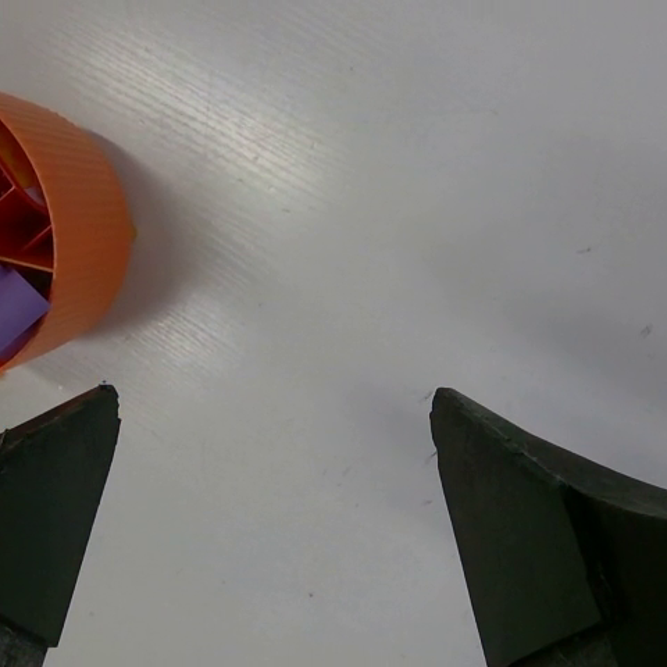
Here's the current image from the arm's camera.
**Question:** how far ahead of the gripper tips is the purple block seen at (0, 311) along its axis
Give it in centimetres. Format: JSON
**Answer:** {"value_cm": 7.4}

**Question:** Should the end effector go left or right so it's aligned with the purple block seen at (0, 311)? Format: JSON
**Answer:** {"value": "left"}

